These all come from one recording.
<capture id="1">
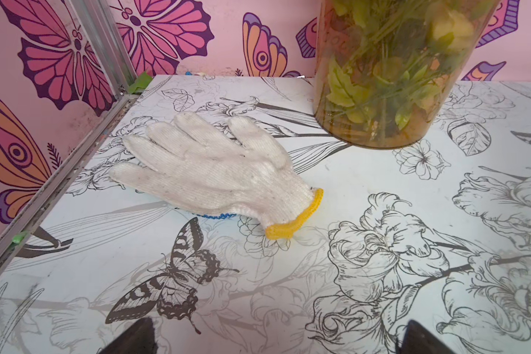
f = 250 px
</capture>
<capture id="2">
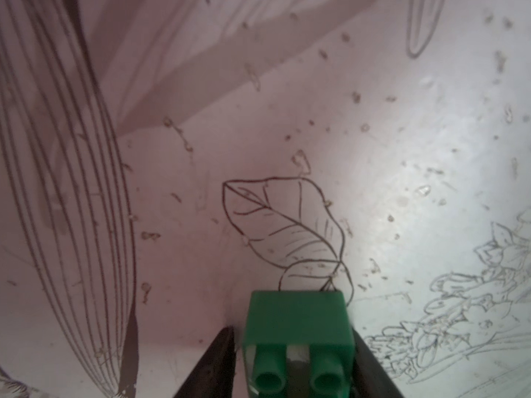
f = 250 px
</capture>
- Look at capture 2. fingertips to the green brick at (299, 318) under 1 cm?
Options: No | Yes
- No
